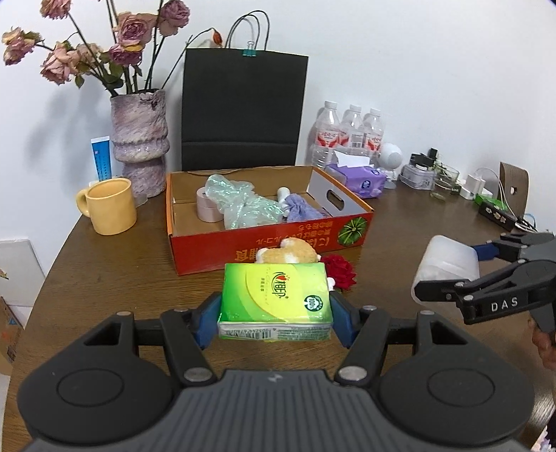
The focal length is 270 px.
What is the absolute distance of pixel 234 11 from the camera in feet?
1.559

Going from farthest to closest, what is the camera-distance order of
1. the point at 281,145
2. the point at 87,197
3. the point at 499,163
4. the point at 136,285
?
the point at 499,163 → the point at 281,145 → the point at 87,197 → the point at 136,285

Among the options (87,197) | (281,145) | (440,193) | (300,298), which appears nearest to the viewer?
(300,298)

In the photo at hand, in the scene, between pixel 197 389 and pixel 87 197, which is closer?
pixel 197 389

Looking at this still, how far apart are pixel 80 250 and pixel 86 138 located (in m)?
0.347

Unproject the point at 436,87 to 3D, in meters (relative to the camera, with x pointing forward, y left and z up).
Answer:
(0.704, -0.548, 0.482)

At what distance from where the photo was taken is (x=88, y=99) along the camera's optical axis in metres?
0.483

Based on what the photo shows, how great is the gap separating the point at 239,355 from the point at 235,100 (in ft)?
1.517

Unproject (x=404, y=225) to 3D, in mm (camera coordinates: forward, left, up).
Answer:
(566, -292, 3)

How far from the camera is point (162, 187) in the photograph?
1.921ft

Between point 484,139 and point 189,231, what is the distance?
123.1 centimetres

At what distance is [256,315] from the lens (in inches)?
5.29

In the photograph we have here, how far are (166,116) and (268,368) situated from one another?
23.08 inches

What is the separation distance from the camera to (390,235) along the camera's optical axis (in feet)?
1.702

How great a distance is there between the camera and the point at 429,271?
203mm

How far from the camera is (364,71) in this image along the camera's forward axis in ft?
2.083

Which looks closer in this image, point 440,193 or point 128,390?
point 128,390

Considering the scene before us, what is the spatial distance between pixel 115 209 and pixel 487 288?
1.704ft

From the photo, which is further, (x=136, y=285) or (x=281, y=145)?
(x=281, y=145)

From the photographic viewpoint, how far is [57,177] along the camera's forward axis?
0.548 meters

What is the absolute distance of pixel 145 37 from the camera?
0.322 m

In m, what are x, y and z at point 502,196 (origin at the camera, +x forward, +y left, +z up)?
(0.789, -0.918, 0.128)

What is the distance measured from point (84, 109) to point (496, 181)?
159.5 centimetres
